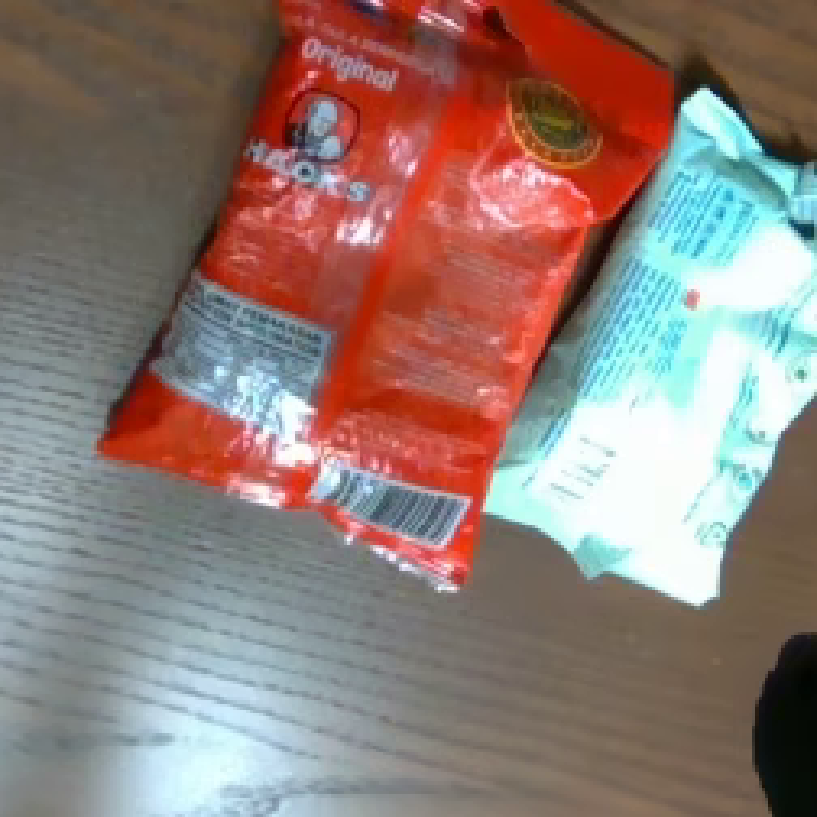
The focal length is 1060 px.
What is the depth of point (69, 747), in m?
0.329
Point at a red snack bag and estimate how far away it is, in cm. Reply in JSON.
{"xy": [461, 128], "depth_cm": 26.0}
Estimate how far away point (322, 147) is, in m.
0.258
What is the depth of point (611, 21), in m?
0.290
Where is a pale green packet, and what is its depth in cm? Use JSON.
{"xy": [740, 296], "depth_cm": 28.4}
